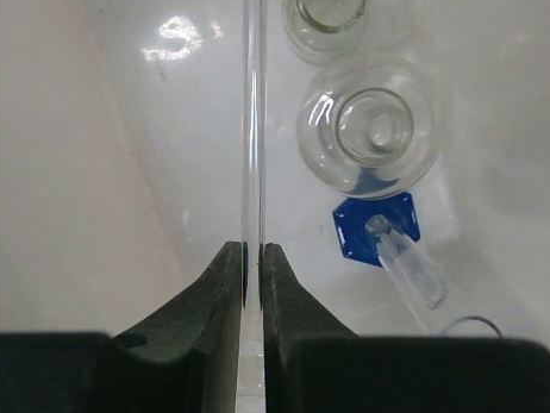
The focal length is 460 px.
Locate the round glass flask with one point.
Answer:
(370, 139)

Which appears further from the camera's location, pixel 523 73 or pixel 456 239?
pixel 456 239

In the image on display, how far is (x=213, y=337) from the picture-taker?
3.00 inches

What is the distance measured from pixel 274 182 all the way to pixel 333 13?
12.3 centimetres

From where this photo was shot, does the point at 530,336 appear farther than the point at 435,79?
No

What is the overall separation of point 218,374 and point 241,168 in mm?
236

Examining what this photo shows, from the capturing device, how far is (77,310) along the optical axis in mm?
322

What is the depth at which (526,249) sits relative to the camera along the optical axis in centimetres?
22.3

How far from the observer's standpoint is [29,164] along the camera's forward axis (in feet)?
0.996

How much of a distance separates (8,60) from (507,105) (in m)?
0.291

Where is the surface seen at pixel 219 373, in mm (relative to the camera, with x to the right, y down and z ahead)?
(-9, 26, 73)

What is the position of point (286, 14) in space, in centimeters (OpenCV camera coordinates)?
(0.7, -11.8, 28.1)

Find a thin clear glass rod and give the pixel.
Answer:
(251, 89)

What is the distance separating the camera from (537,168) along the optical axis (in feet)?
0.630

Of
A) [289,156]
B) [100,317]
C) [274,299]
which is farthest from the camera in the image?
[100,317]

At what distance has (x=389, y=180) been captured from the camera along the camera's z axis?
0.245 meters

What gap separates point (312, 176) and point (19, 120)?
0.194 metres

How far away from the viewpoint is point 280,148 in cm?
29.8

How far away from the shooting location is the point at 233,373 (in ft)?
0.329
